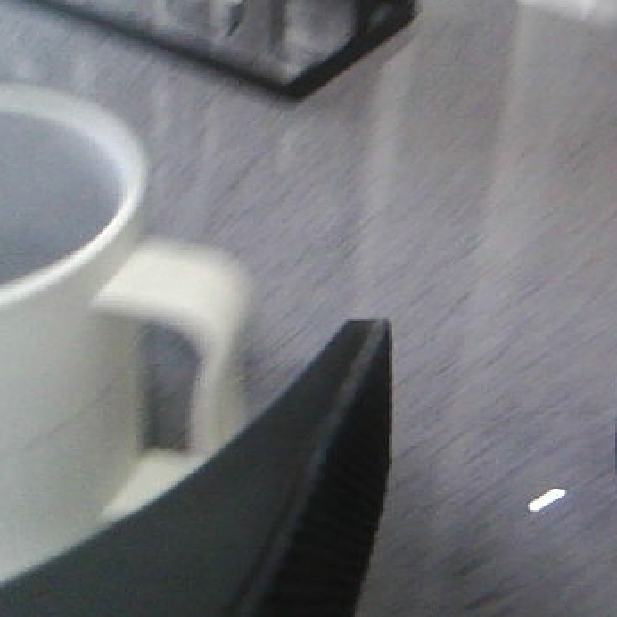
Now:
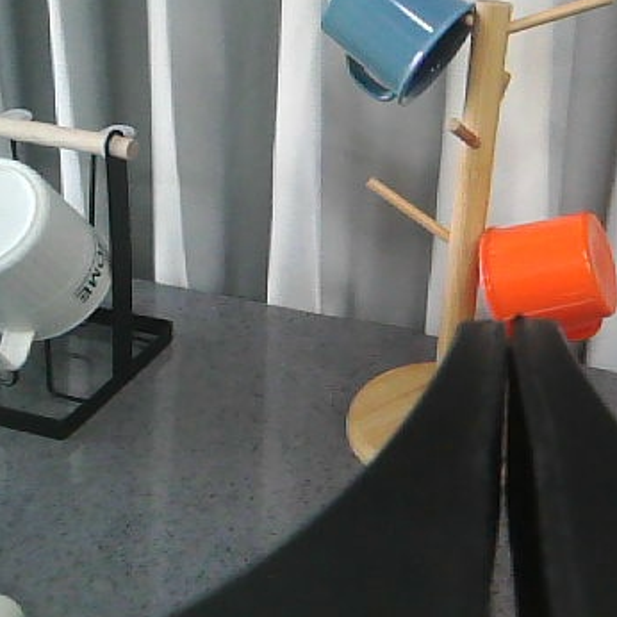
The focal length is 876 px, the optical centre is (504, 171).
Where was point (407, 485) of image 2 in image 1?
on the gripper
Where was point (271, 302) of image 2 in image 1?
out of view
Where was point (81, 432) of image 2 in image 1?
[307, 104]
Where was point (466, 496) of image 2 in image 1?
on the gripper
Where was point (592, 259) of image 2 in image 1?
out of view
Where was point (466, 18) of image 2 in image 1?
out of view
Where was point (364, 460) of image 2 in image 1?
out of view
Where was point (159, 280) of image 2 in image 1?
out of view
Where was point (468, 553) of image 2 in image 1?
on the gripper
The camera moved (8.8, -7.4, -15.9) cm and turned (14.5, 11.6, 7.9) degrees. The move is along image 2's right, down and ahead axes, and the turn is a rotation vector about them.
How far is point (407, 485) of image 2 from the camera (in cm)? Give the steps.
Match in image 1: it moves with the camera, so can't triangulate
Depth by eye ≈ 7.4 cm
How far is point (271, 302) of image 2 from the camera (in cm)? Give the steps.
Match in image 1: out of view, so can't triangulate
Depth by eye ≈ 74.5 cm
